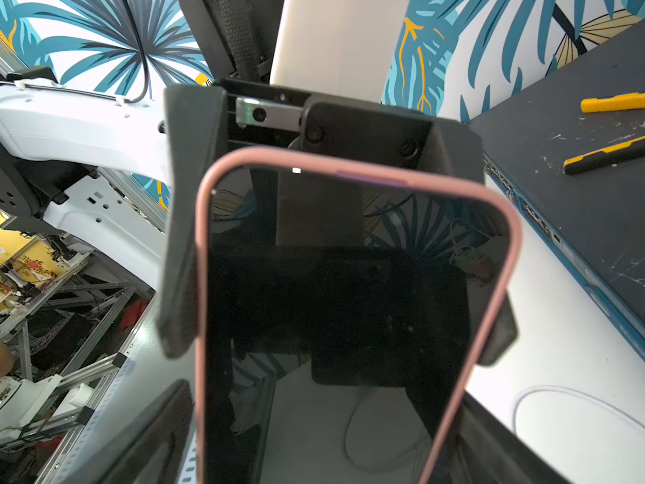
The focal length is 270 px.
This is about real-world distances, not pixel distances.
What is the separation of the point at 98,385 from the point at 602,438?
0.951 metres

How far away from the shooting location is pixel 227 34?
0.156 m

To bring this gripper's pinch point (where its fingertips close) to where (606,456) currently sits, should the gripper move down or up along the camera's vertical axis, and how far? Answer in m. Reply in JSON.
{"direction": "down", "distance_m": 0.096}

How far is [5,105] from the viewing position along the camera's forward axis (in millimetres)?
213

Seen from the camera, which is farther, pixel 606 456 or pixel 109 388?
pixel 109 388

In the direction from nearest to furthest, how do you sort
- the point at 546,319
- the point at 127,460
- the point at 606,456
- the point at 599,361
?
the point at 127,460, the point at 606,456, the point at 599,361, the point at 546,319

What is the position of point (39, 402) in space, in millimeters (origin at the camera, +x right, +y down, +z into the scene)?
(-791, 417, 730)

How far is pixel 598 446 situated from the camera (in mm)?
212

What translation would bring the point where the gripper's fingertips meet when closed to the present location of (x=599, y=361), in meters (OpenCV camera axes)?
(0.240, 0.046, 0.147)

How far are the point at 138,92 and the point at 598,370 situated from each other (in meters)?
0.770

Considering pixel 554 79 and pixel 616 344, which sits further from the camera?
pixel 554 79

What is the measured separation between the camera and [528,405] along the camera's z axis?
0.809ft

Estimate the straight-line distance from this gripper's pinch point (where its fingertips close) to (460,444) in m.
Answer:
0.046

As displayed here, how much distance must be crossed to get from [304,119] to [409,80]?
0.502 metres

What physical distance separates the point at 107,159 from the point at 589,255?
44.3cm

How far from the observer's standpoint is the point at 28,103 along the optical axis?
21.4 cm

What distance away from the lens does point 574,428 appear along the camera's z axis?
224 mm

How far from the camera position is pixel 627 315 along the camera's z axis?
0.738 ft

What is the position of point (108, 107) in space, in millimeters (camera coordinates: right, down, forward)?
(-174, -102, 213)

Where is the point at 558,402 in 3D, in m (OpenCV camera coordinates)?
(0.200, 0.127, 0.239)

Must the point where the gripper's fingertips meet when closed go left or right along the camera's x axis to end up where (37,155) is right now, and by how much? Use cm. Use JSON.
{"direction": "left", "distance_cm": 25.9}

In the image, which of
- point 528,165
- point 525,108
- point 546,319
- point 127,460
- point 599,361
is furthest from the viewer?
point 525,108

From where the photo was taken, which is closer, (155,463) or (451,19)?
(155,463)

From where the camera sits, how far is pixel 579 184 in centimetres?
31.3

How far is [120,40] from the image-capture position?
1.583 ft

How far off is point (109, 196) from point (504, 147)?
21.76 inches

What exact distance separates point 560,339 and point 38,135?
1.653 ft
